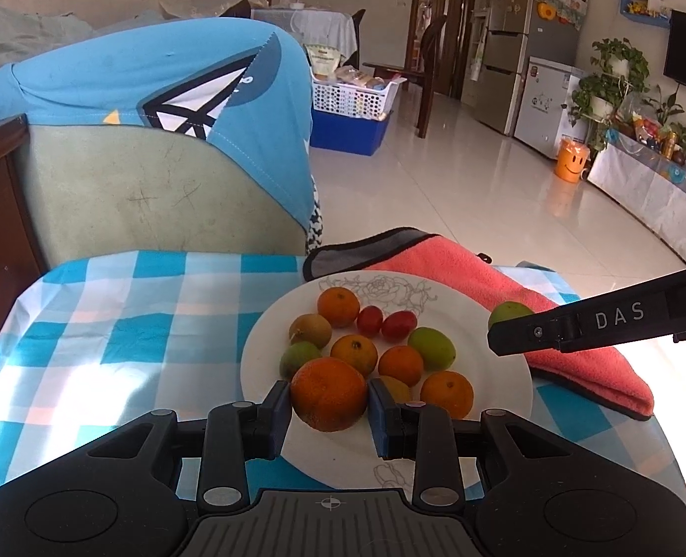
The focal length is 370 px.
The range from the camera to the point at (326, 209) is 121.3 cm.
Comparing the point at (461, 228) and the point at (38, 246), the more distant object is the point at (461, 228).
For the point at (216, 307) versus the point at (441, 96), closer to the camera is the point at (216, 307).
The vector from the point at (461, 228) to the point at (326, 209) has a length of 45.9 cm.
